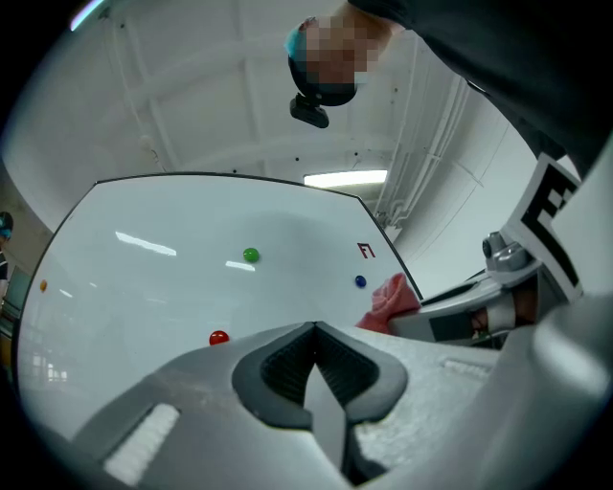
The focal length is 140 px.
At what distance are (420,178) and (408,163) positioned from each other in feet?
1.494

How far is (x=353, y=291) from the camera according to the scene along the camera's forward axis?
314mm

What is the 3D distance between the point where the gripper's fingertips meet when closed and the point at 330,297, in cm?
18.9

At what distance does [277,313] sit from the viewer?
9.25 inches

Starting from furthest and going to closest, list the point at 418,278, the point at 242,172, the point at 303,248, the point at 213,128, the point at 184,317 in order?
1. the point at 418,278
2. the point at 242,172
3. the point at 213,128
4. the point at 303,248
5. the point at 184,317

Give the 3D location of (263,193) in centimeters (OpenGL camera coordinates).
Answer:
(-14.6, 17.3, -43.6)

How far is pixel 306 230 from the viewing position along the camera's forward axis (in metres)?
0.392

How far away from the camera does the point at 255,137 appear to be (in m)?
1.773

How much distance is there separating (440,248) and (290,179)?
314.8cm

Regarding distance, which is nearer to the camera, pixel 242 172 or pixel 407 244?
pixel 242 172

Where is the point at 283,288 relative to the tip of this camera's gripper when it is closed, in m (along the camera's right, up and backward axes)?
(-0.056, -0.025, -0.158)

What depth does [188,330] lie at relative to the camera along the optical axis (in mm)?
166

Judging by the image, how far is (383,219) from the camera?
9.662ft

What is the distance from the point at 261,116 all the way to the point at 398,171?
8.148ft

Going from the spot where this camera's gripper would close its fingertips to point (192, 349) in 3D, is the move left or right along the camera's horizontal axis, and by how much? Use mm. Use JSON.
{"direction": "left", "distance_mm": 182}

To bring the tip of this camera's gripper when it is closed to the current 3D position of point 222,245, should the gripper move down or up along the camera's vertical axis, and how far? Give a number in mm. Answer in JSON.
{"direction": "up", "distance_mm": 58}

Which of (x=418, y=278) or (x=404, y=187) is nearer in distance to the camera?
(x=404, y=187)

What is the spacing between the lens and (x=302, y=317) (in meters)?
0.244

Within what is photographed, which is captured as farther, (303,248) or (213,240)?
(303,248)

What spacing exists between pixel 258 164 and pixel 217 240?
2346 mm

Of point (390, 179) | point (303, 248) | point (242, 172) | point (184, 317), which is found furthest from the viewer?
point (390, 179)

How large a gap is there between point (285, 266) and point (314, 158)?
2.480 metres

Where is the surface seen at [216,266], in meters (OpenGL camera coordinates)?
(-0.176, -0.036, -0.248)

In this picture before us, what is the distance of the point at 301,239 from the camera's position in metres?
0.362

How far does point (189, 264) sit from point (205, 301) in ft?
0.277

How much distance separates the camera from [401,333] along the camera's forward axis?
4.54 inches

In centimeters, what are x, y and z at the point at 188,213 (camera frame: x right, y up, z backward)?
(-30.2, 8.4, -29.5)
